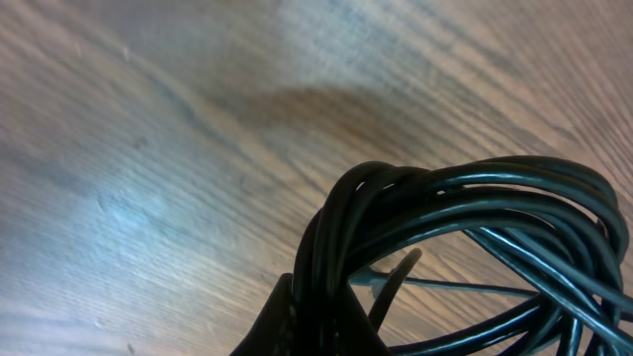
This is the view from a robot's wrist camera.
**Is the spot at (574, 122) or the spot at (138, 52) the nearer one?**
Should be the spot at (138, 52).

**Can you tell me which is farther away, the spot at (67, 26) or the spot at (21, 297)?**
The spot at (21, 297) sits farther back.

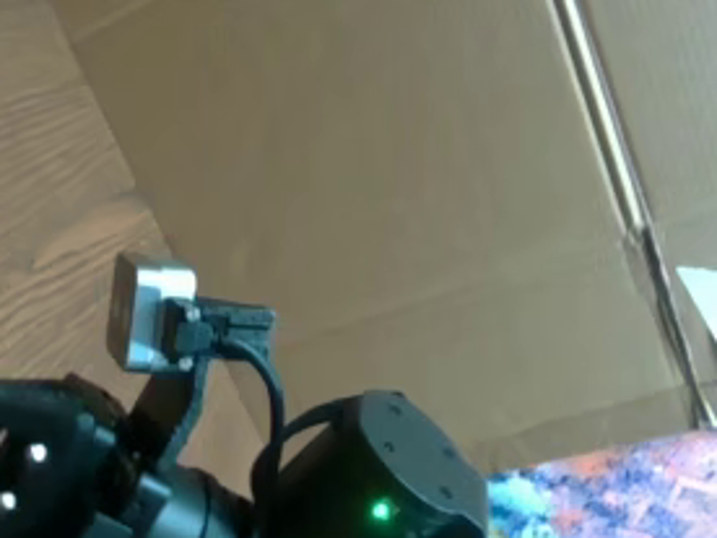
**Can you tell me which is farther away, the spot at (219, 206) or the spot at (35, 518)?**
The spot at (219, 206) sits farther back.

